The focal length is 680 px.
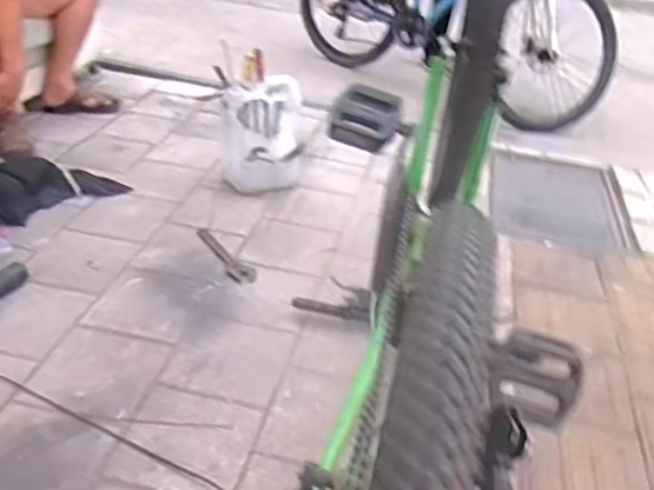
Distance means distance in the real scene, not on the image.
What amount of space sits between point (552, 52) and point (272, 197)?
4.543 feet

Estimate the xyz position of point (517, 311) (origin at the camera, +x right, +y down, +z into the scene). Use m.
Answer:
(0.473, 0.165, 1.671)

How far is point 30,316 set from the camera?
5.150 feet

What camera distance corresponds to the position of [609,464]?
1310 mm

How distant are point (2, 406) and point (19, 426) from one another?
61 millimetres

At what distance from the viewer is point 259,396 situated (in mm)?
1405

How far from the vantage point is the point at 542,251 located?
199.8 centimetres

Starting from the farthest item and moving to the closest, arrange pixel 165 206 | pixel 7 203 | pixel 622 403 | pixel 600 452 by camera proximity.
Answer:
pixel 165 206, pixel 7 203, pixel 622 403, pixel 600 452

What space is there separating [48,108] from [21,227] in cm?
89.0

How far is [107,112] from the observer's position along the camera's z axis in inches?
104.92

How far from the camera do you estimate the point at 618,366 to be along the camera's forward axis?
61.43 inches

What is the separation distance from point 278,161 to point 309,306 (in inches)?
26.22

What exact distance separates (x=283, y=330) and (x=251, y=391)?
0.191 m

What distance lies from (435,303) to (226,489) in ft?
3.102

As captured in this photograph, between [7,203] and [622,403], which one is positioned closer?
[622,403]

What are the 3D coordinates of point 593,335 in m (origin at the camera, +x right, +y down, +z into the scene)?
(0.651, 0.220, 1.645)

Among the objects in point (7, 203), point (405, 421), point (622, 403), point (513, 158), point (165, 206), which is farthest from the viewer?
point (513, 158)

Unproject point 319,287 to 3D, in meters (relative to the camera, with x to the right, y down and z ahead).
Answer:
(-0.018, 0.108, 1.700)

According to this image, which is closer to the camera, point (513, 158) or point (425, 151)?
point (425, 151)

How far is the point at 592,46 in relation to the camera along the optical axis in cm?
267.4

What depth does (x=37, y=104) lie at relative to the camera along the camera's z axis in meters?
2.423

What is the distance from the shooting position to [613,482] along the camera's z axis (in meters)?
1.272

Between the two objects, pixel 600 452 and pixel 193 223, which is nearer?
pixel 600 452
